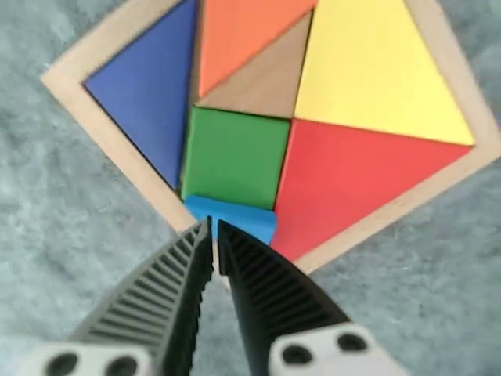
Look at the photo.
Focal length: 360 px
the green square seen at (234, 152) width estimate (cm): 4
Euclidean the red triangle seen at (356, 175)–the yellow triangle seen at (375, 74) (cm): 4
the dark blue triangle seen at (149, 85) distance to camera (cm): 12
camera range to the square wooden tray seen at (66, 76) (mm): 122
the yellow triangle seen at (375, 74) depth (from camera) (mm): 121
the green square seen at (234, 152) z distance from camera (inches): 5
